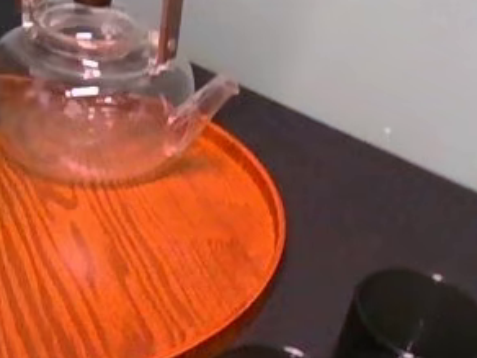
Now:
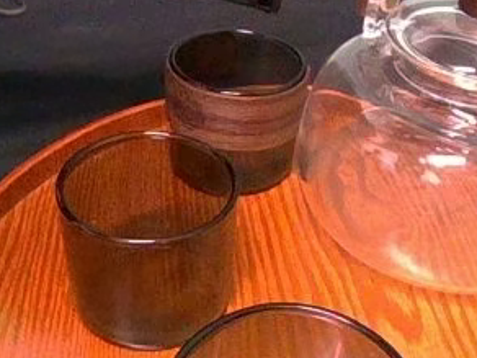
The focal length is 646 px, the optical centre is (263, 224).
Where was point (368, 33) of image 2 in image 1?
[26, 24]
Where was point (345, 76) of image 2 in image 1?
[12, 51]
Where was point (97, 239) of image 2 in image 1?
out of view
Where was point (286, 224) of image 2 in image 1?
out of view
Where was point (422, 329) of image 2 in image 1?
[78, 204]
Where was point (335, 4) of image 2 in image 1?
hidden
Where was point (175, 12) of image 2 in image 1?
out of view
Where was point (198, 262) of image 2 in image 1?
out of view
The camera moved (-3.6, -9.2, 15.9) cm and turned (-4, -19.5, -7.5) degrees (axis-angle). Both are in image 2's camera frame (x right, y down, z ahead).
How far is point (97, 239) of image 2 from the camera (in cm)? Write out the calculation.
Same point in image 1: out of view, so can't triangulate
Estimated depth ~ 21.3 cm
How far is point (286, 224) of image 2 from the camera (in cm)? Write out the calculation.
Same point in image 1: out of view, so can't triangulate
Estimated depth ~ 31.3 cm
